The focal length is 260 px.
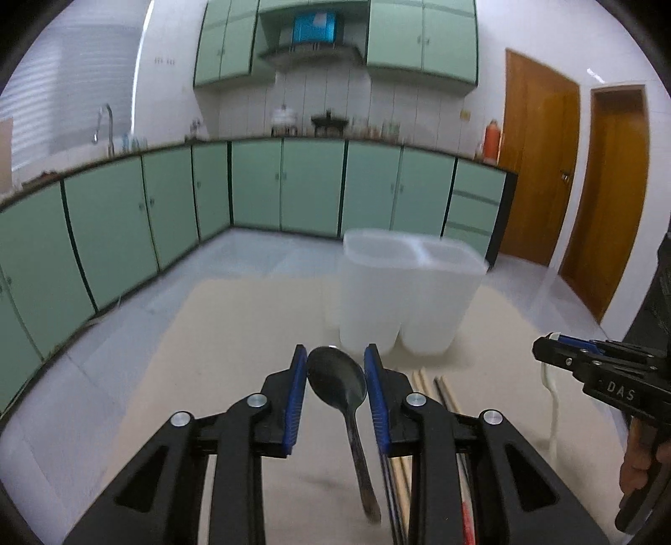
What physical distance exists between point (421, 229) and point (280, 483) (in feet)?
5.714

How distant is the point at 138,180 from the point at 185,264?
25.83 inches

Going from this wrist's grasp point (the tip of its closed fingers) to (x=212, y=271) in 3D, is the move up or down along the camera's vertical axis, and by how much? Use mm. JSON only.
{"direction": "up", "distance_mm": 114}

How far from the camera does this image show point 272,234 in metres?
1.981

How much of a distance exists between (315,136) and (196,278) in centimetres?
120.4

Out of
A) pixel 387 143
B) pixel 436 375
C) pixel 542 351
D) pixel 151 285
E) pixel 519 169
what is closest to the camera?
pixel 542 351

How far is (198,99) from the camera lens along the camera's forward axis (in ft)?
5.444

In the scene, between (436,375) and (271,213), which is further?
(271,213)

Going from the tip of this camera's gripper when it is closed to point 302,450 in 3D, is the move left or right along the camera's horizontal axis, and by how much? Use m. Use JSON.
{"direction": "left", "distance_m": 0.028}

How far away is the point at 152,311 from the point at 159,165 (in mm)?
813

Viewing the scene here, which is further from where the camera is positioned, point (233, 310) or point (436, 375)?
point (233, 310)

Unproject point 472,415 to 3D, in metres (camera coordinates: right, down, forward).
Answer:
(0.144, 0.136, 0.216)

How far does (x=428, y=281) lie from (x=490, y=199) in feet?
5.371

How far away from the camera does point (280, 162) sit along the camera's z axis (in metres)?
1.679

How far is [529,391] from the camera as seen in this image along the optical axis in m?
0.233

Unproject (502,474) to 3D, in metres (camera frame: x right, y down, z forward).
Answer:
(0.042, 0.047, 0.040)

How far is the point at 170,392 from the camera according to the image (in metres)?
0.211

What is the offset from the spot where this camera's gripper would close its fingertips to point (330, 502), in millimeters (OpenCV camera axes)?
(-4, 133, 14)

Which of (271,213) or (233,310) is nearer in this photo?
(233,310)

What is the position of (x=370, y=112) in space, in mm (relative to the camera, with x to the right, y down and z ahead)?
(299, -1439, 1789)

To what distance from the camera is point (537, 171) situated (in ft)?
5.238

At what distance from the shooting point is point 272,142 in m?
1.614

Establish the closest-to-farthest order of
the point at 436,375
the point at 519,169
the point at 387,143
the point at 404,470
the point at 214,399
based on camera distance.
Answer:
the point at 404,470 → the point at 214,399 → the point at 436,375 → the point at 387,143 → the point at 519,169

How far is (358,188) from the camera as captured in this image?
165.5 centimetres

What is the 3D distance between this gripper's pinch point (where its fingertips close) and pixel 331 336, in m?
0.185

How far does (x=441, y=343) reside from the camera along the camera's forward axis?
28.4 centimetres

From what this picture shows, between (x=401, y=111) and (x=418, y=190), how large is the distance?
0.829 metres
